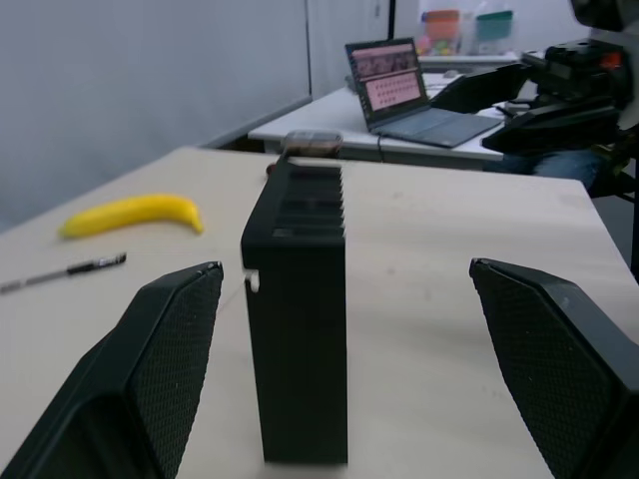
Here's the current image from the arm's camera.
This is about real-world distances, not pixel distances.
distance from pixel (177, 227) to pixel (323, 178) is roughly 39.0 centimeters
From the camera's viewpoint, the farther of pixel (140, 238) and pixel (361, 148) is pixel (361, 148).
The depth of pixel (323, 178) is 23.0 centimeters.
